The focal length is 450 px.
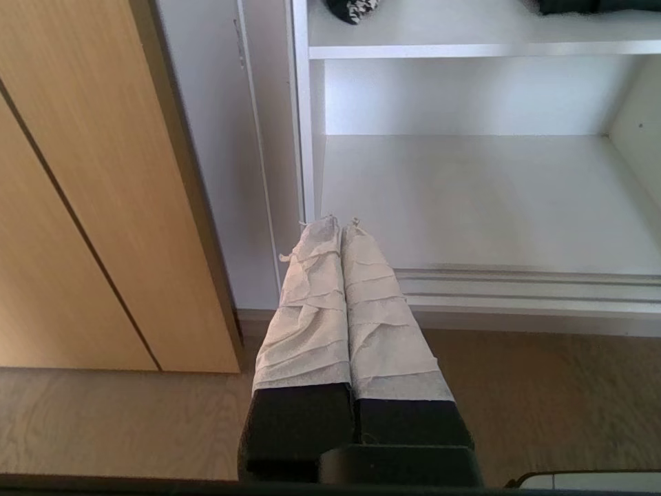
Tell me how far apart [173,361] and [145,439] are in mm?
141

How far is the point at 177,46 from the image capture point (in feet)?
1.62

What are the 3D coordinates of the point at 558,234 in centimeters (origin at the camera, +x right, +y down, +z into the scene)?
(48.1, -2.8, 99.1)

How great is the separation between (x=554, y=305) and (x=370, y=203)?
43.5cm

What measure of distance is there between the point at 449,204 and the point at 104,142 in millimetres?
789

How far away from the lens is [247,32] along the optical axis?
49.4 cm

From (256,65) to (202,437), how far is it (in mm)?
610

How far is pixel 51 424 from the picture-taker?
0.77 m

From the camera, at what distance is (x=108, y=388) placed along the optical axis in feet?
2.66

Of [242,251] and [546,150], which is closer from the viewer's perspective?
[242,251]

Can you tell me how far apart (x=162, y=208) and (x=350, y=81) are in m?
0.76

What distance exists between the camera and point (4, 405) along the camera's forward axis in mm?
784

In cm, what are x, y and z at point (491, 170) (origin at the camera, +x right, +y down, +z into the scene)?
(39.2, -19.0, 113.3)

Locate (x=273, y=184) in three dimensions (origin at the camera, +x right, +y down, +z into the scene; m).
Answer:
(-0.086, -0.094, 0.655)

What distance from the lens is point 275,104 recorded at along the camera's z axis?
1.852 feet

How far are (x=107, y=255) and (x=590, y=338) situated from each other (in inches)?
34.71

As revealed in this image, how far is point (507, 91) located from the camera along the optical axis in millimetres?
1144

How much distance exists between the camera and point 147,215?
533 millimetres

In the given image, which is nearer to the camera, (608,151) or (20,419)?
(20,419)

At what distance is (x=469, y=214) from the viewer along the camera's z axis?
1.04 m

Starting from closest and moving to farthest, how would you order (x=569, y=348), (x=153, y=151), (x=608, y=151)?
(x=153, y=151) < (x=569, y=348) < (x=608, y=151)

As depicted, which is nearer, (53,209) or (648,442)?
(53,209)

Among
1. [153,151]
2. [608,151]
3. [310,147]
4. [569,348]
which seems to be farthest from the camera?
[608,151]
